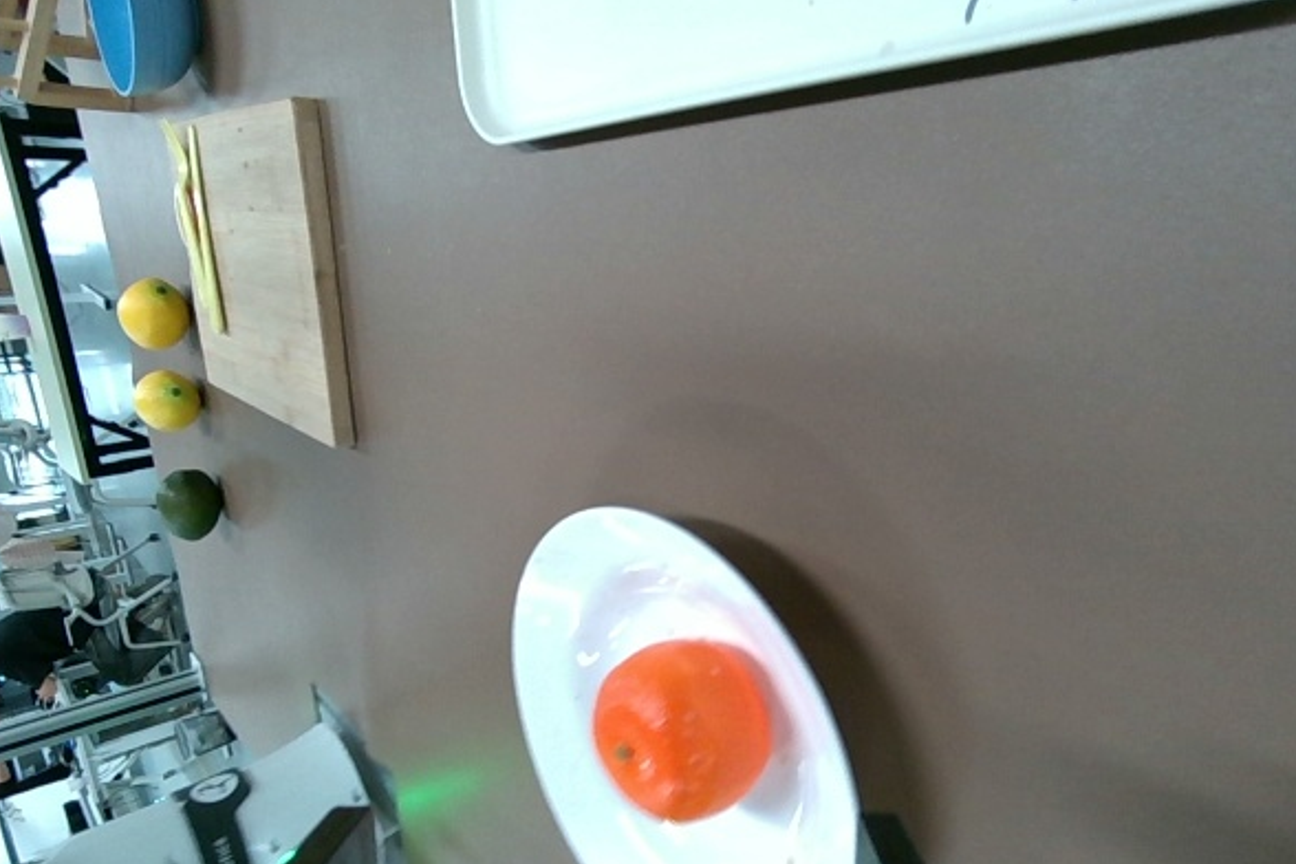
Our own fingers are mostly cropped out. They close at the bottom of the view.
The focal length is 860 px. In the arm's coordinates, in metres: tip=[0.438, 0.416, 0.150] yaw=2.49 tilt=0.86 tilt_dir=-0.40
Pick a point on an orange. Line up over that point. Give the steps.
Orange: pixel (682, 728)
Going straight down, the gripper lands at: (1012, 614)
Offset right in the picture ≈ -0.094 m
Offset up in the picture ≈ -0.060 m
Picture right, in the arm's axes = (cos(yaw), sin(yaw)) = (cos(2.49), sin(2.49)) = (-0.795, 0.606)
Picture up, in the arm's axes = (-sin(yaw), cos(yaw)) = (-0.606, -0.795)
Move = offset right * picture right + offset up * picture up = -0.094 * (-0.795, 0.606) + (-0.060) * (-0.606, -0.795) = (0.111, -0.009) m
Target = tip + move = (0.438, 0.416) + (0.111, -0.009) = (0.549, 0.407) m
Distance to move = sqrt(0.111^2 + (-0.009)^2) = 0.111 m
Lined up before moving (within 0.02 m)? 0.111 >= 0.02, so no
